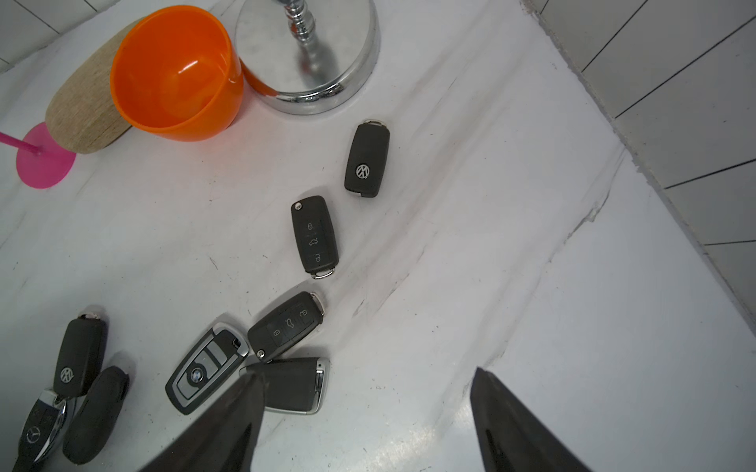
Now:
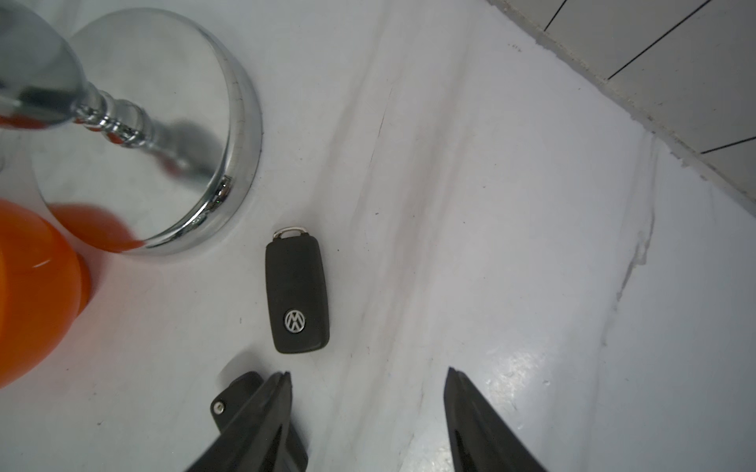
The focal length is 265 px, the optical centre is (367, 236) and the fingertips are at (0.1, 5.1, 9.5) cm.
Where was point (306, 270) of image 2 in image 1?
[381, 145]
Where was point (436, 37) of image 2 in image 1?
[505, 44]
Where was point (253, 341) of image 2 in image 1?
[327, 183]
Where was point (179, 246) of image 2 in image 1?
[298, 110]
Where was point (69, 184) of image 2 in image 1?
[255, 47]
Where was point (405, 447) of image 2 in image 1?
[400, 280]
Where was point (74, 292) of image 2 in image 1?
[233, 113]
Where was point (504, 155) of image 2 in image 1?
[524, 128]
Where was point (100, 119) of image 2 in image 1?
[296, 14]
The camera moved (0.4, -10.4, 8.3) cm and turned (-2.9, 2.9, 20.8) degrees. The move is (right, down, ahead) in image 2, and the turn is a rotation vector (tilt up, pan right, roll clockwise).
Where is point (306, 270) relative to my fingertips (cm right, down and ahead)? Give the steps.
Match in image 1: (381, 145)
Lens distortion: small, but non-square pixels can throw off triangulation
Depth by eye ≈ 15.7 cm
Right of the camera = (x - centre x) × depth / focal length = (306 - 367) × 15.7 / 265 = -3.6 cm
Down from the camera = (y - centre y) × depth / focal length = (270 - 236) × 15.7 / 265 = 2.0 cm
From the fingertips = (right, down, depth) - fingertips = (-3.6, 2.0, 15.7) - (0.1, 5.1, 9.5) = (-3.7, -3.1, 6.2) cm
Between the fingers? no
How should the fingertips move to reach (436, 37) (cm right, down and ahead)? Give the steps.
Match in image 1: (505, 44)
Lens distortion: small, but non-square pixels can throw off triangulation
Depth by eye ≈ 17.5 cm
Right of the camera ≈ 4.5 cm
Down from the camera ≈ -12.2 cm
From the fingertips = (right, down, depth) - fingertips = (4.5, -12.2, 17.5) - (0.1, 5.1, 9.5) = (4.4, -17.3, 8.0) cm
Between the fingers? no
